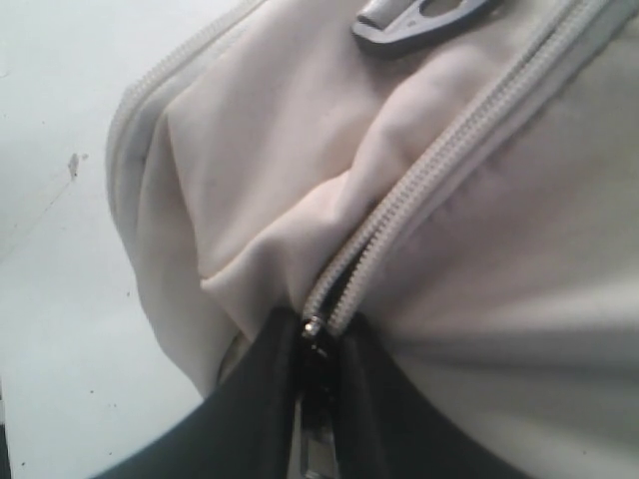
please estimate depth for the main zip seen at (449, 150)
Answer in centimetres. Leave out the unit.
11.5
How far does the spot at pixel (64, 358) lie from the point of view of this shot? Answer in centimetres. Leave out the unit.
25.4
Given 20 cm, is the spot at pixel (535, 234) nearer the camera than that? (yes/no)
Yes
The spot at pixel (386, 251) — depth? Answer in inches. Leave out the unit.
4.6
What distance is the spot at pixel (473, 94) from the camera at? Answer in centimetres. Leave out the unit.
11.9
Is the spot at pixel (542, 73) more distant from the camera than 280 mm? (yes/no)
No
